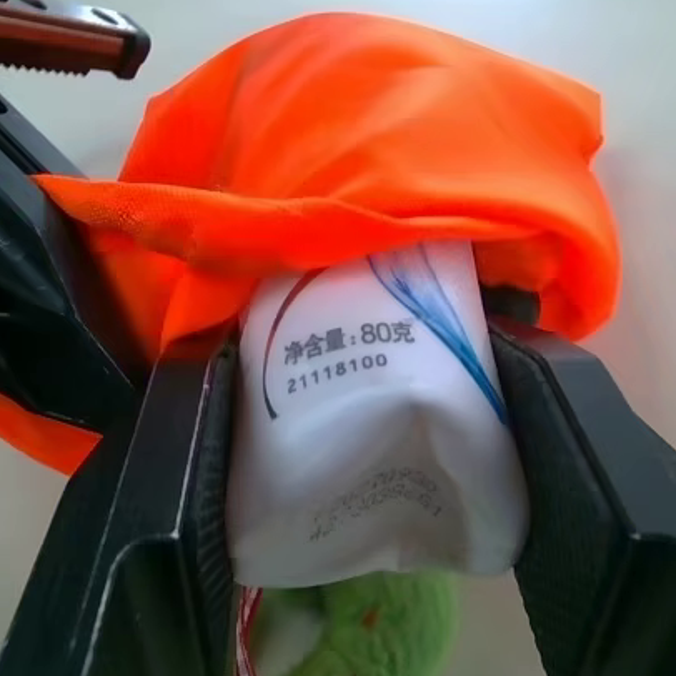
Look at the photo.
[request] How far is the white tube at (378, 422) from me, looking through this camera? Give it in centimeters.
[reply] Depth: 7.0 cm.
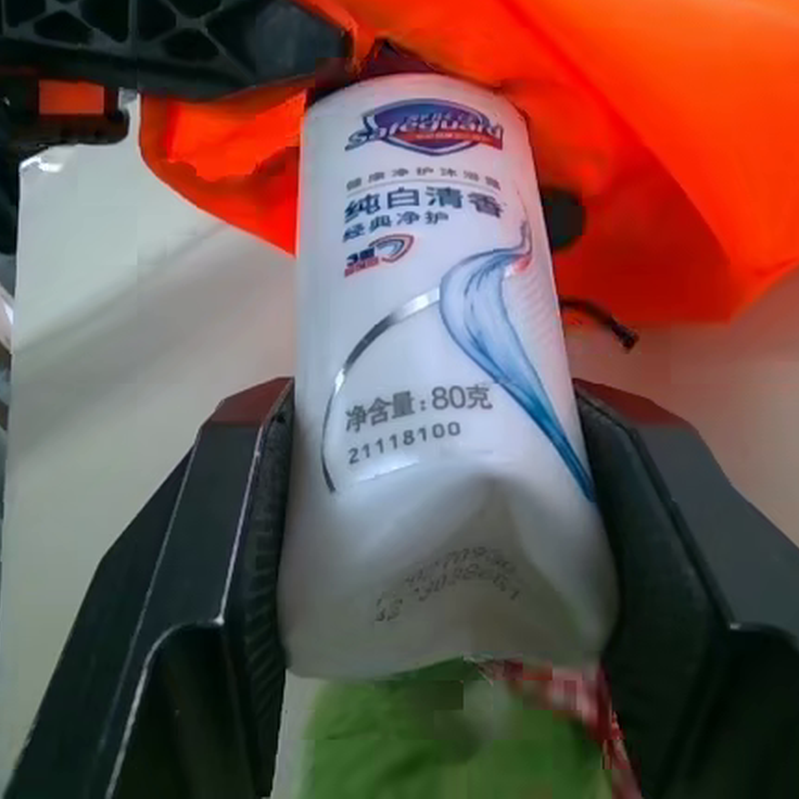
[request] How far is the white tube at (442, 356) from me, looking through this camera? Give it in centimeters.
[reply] Depth: 7.8 cm.
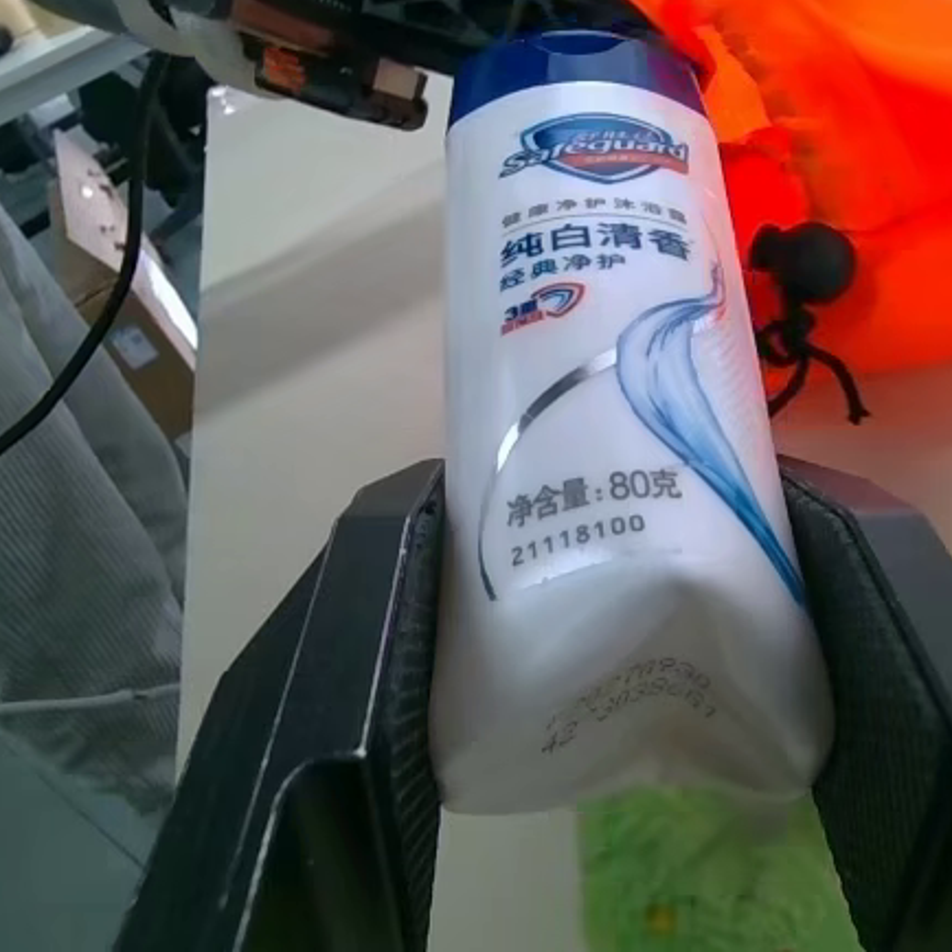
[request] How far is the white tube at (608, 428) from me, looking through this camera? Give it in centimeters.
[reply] Depth: 7.6 cm.
